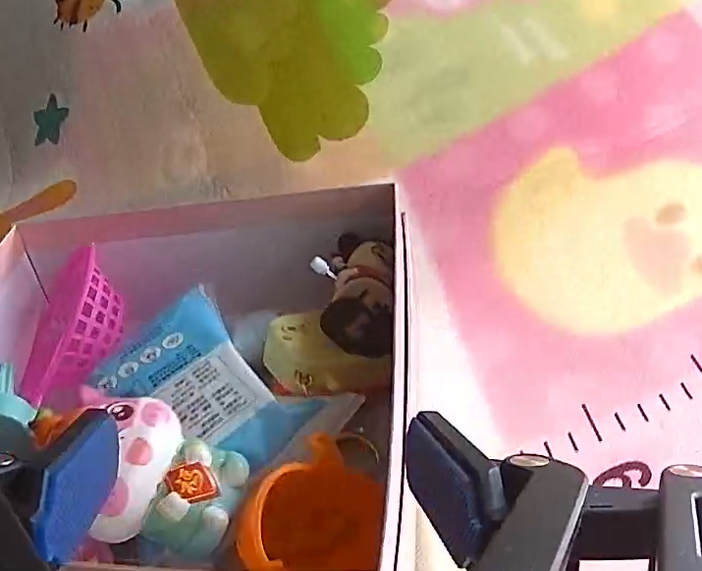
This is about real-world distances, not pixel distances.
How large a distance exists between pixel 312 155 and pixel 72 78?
24.0cm

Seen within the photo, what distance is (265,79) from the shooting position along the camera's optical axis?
1.554 feet

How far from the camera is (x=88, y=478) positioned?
114mm

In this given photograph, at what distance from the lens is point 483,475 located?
0.342ft

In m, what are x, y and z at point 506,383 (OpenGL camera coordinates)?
(0.065, -0.041, -0.300)

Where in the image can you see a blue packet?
(191,364)

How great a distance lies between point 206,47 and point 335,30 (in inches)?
3.94

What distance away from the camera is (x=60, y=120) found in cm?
55.2

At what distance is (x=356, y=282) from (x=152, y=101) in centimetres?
30.0

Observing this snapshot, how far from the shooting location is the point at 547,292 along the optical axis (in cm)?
32.6

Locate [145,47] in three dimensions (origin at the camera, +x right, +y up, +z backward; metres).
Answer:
(-0.151, 0.178, -0.513)

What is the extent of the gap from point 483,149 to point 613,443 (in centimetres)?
19.2

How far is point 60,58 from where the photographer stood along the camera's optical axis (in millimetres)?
551

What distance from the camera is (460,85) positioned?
420 millimetres

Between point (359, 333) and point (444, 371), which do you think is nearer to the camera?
point (359, 333)

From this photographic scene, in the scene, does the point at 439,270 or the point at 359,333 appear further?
the point at 439,270

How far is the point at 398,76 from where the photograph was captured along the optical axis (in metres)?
0.438

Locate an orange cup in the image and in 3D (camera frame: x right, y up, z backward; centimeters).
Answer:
[309,506], at (-1.2, -7.2, -23.0)

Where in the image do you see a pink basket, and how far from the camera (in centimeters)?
[83, 324], 30.0 centimeters

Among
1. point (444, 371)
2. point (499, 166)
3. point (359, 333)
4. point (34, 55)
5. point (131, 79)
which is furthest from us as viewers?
point (34, 55)
